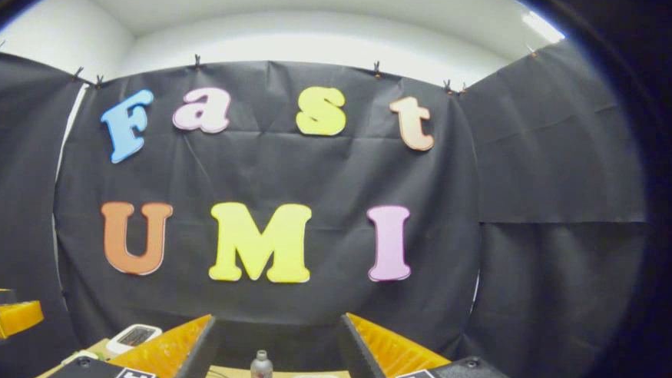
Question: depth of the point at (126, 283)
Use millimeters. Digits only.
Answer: 609

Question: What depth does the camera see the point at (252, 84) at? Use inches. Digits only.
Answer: 36.8

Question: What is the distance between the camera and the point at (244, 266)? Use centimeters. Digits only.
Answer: 75.9

